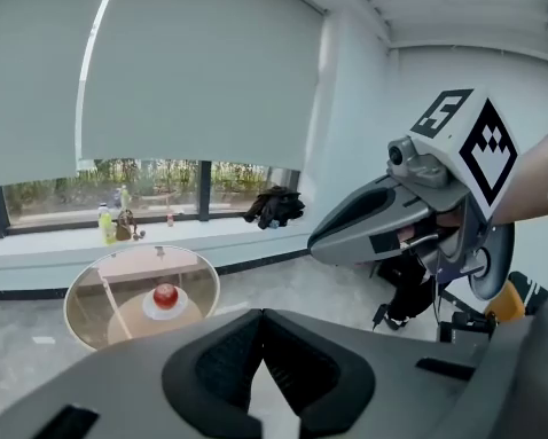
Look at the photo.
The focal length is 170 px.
> Out of the spot at pixel [250, 206] and the apple seen at [164, 295], which is closer in?
The apple seen at [164, 295].
> Of the spot at pixel [159, 174] and the spot at pixel [299, 103], which is a longer way from the camera?
The spot at pixel [299, 103].
> Less than 3 feet between the lens and the spot at pixel [245, 211]?
No.
> Could you tell me how far apart the apple seen at [164, 295] and the spot at pixel [329, 173] really are? Measure in feet. Roughly is fine.
6 feet.
> What is the Euclidean distance between the spot at pixel [159, 174] and the spot at pixel [299, 103]? Measure in feet. Roughly is fine.
5 feet.
> Depth estimate for the spot at pixel [329, 173], please. Measure in feet. Roughly is fine.
6 feet.
> Q: distance between the spot at pixel [297, 180] and the spot at pixel [250, 206]? Measure in feet. Roughly is fine.
2 feet.
